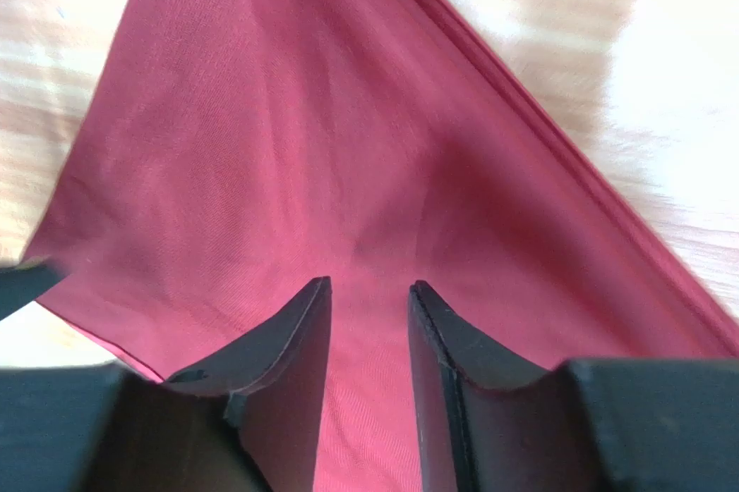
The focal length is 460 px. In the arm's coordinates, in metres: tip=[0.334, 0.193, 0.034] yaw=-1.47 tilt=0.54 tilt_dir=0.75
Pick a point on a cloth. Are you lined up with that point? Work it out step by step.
Cloth: pixel (316, 140)
Going straight down, the gripper lands at: (384, 263)
Error right in the image ≈ -0.023 m
Error up in the image ≈ 0.044 m
Image right, in the arm's axes = (cos(yaw), sin(yaw)) = (cos(-1.47), sin(-1.47)) = (0.101, -0.995)
Image up, in the arm's axes = (-sin(yaw), cos(yaw)) = (0.995, 0.101)
Move = error right · image right + error up · image up = -0.023 · (0.101, -0.995) + 0.044 · (0.995, 0.101) = (0.041, 0.027) m
Goal = tip + move = (0.334, 0.193) + (0.041, 0.027) = (0.375, 0.220) m
Distance to move = √(0.041² + 0.027²) = 0.049 m
Lined up (within 0.02 m)? 0.049 ≥ 0.02, so no
